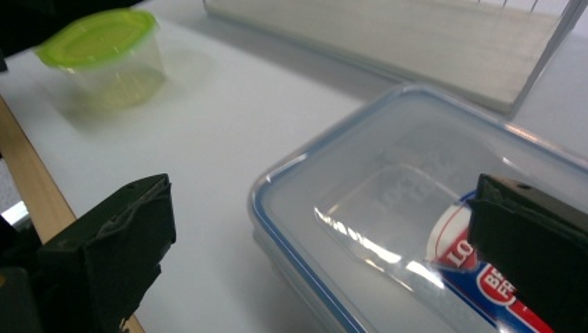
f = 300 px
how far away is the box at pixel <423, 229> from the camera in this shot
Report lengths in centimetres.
The camera is separated from the box at pixel <423, 229> by 18.8 cm.
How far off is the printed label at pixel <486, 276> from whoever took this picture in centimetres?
From where the picture was taken, the printed label at pixel <486, 276> is about 16.5 cm away.
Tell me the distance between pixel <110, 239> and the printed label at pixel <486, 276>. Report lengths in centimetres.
Taking depth into account, pixel <110, 239> and the printed label at pixel <486, 276> are 18.3 cm apart.
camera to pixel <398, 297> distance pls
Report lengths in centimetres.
Pixel <398, 297> has a depth from the camera of 16.6 cm.
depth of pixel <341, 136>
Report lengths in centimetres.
The range from the camera to pixel <341, 136> is 24.5 cm.
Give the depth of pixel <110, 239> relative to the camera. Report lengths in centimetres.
From the viewpoint of this photo, pixel <110, 239> is 6.1 cm away.
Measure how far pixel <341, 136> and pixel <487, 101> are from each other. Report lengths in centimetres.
The 3D distance between pixel <341, 136> and pixel <487, 101> comes to 11.5 cm.
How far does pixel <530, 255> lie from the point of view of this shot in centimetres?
Seen from the camera, pixel <530, 255> lies at a depth of 6.9 cm.
